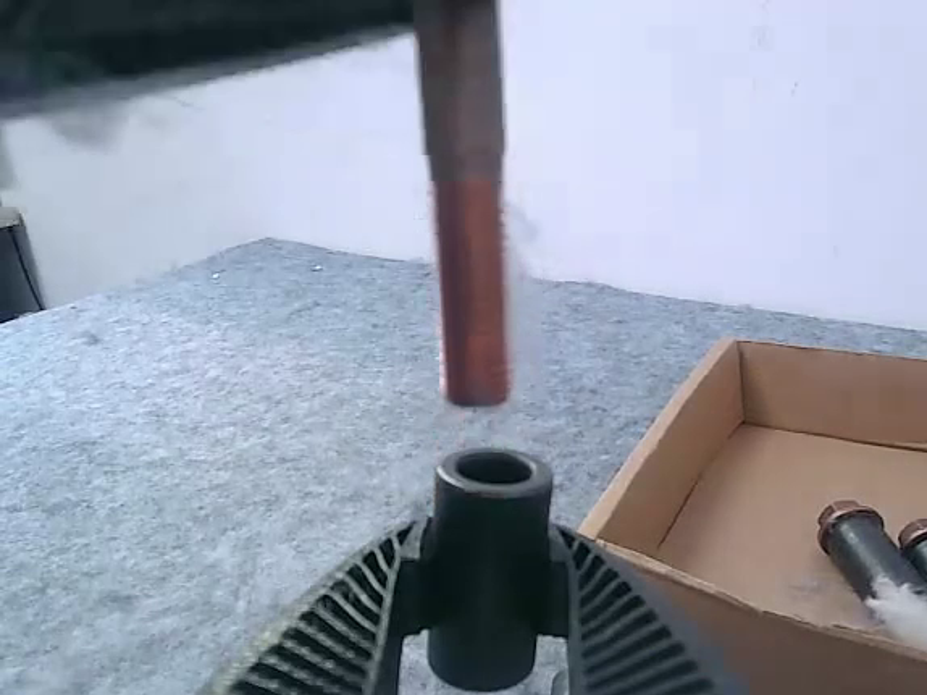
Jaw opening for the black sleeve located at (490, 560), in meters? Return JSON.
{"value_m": 0.020}
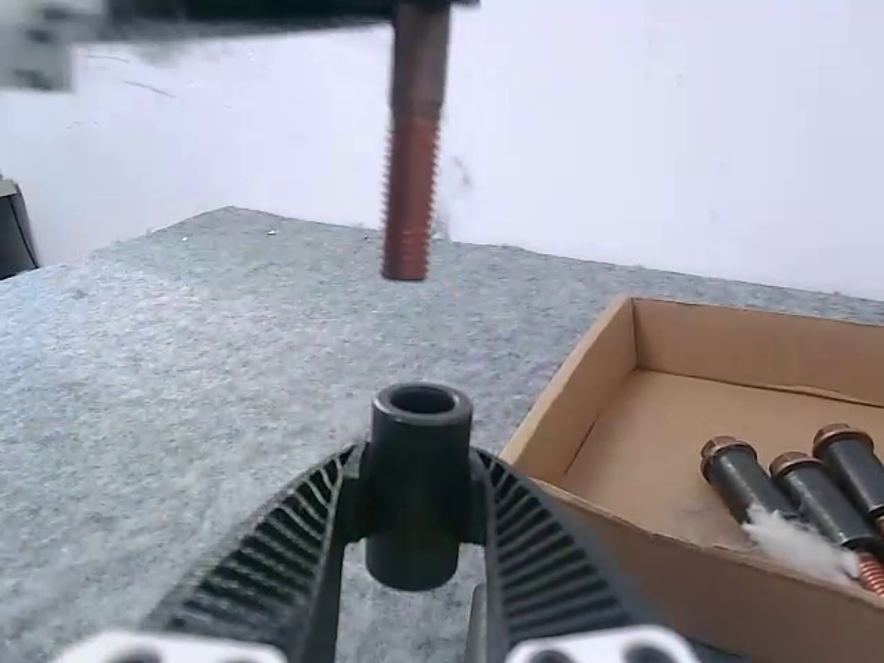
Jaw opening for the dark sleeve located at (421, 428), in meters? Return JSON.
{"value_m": 0.020}
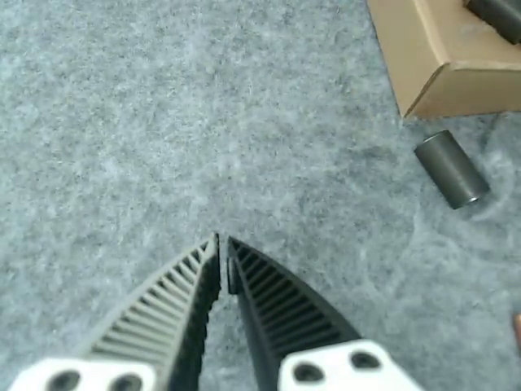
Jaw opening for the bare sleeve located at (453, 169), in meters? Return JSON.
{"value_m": 0.017}
